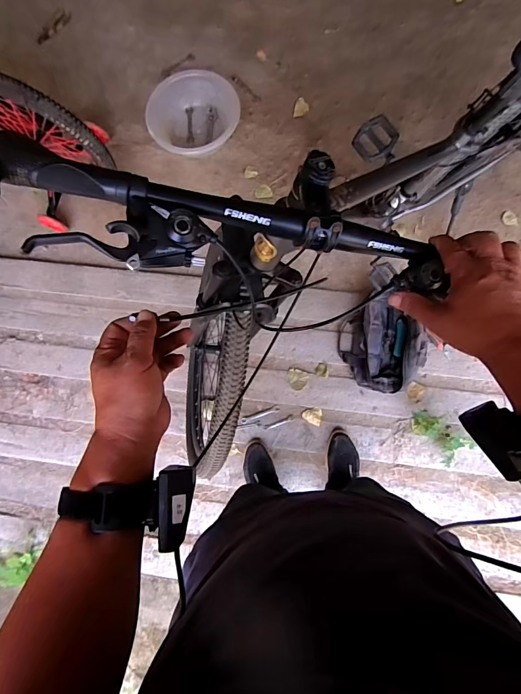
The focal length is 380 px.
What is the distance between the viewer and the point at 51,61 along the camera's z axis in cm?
144.9

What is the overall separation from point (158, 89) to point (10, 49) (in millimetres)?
618

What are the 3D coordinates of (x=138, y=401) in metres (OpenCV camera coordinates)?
(-0.110, 0.049, 0.342)

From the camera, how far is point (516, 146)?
1032mm

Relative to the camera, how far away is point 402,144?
146.5 centimetres

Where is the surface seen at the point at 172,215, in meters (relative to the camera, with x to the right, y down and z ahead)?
(-0.080, -0.120, 0.345)

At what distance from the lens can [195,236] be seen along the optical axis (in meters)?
0.35

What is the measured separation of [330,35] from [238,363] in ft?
4.68

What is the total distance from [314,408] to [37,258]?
1.12 m

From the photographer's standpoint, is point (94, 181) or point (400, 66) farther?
point (400, 66)

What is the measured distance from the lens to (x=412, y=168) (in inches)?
27.13

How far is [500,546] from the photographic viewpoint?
112.9 cm

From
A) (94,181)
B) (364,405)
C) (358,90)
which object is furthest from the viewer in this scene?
(358,90)

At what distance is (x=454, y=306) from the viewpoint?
376 millimetres

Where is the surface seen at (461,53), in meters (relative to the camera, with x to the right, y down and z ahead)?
(0.767, -1.121, 1.442)

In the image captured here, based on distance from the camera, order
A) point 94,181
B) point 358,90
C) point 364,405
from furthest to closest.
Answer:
1. point 358,90
2. point 364,405
3. point 94,181

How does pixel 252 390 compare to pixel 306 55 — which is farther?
pixel 306 55

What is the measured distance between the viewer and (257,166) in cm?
142.7

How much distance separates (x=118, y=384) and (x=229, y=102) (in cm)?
136.6

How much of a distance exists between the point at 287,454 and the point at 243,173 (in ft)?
3.42

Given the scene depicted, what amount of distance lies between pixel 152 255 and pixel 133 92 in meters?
1.52

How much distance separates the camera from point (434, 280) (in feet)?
1.35

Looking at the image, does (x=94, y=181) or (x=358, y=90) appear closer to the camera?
(x=94, y=181)
